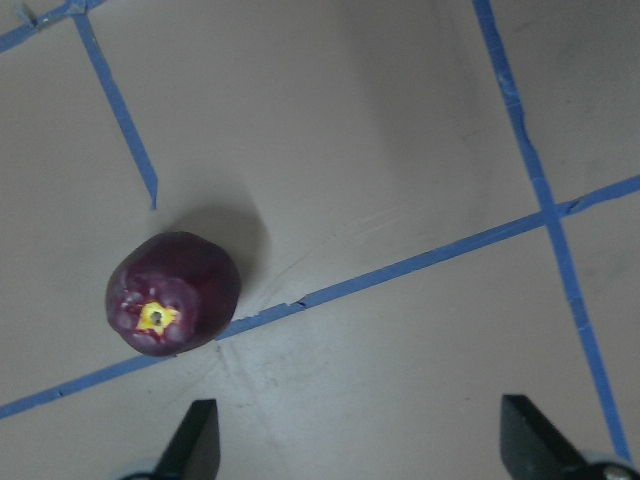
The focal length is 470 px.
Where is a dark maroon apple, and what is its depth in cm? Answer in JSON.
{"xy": [174, 290], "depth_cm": 25.5}
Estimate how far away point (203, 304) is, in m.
0.261
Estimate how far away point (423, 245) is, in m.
0.316
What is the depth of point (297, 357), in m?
0.337
